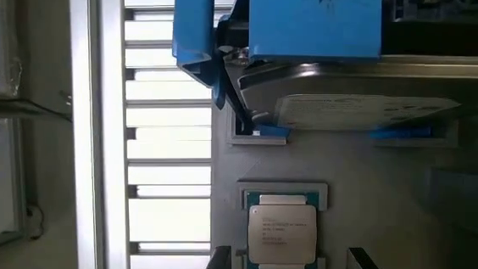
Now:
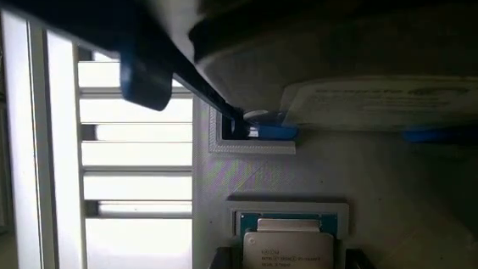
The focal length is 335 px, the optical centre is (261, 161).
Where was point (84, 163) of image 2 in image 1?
[128, 156]
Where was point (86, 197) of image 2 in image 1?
[129, 182]
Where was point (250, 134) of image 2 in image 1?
[254, 134]
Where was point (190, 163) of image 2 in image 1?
[209, 156]
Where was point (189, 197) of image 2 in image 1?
[208, 182]
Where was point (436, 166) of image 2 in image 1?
[391, 156]
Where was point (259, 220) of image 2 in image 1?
[261, 196]
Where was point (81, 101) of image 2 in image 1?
[127, 110]
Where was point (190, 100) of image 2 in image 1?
[209, 108]
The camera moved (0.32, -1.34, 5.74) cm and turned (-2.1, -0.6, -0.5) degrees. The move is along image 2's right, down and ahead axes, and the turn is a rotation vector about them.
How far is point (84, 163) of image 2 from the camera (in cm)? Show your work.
In image 1: (128, 156)
Lens distortion: small
With the camera's turn undone = (128, 156) rotated by (2.1, 0.6, 0.5) degrees = (132, 143)
Shift in x = 132 - 84 = 48 px
Pixels from centre = 132 - 261 = -129 px
Depth = (focal length * move right - pixels from centre * move ahead) / shift = (335 * 0.32 - (-129) * 5.74) / 48 = (107.2 - (-740.46)) / 48 = 847.66 / 48 = 17.7 cm
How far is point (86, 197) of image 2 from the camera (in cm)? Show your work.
In image 1: (129, 182)
Lens distortion: small
With the camera's turn undone = (129, 182) rotated by (2.1, 0.6, 0.5) degrees = (133, 169)
Shift in x = 133 - 86 = 47 px
Pixels from centre = 133 - 261 = -128 px
Depth = (focal length * move right - pixels from centre * move ahead) / shift = (335 * 0.32 - (-128) * 5.74) / 47 = (107.2 - (-734.72)) / 47 = 841.92 / 47 = 17.9 cm
